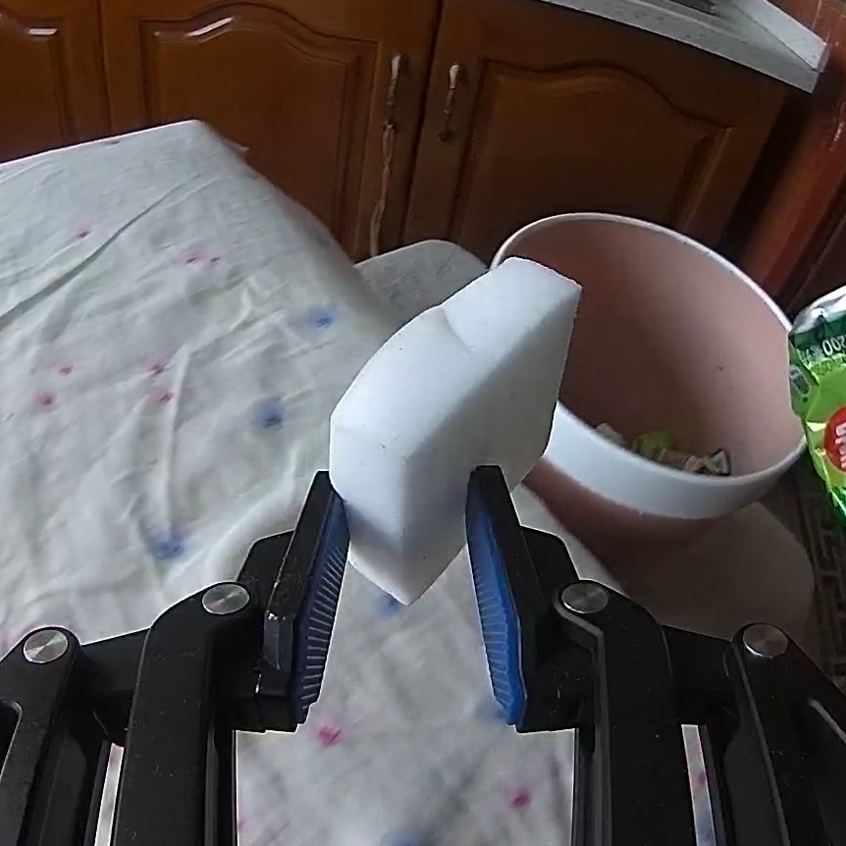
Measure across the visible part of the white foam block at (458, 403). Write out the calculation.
True span ≈ 6.4 cm
Edges: (349, 531), (566, 279)
Apparent span = √((566 - 349)² + (531 - 279)²) = 333 px
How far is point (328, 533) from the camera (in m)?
0.097
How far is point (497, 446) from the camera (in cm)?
11.5
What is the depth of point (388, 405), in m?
0.093
